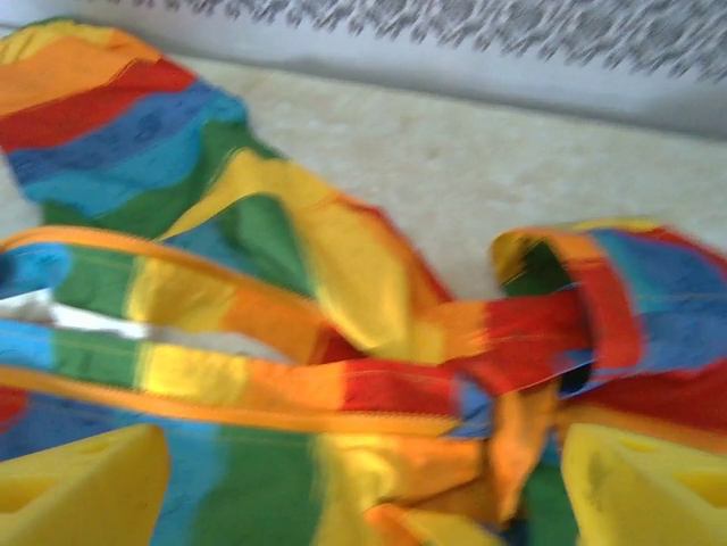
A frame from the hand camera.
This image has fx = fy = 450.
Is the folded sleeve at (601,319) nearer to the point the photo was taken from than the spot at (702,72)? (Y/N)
Y

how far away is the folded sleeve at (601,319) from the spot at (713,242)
About 223 mm

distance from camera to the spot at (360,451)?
About 207 mm

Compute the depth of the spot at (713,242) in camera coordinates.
About 338 mm

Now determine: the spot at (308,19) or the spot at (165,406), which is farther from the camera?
The spot at (308,19)

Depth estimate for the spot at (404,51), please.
About 429 mm

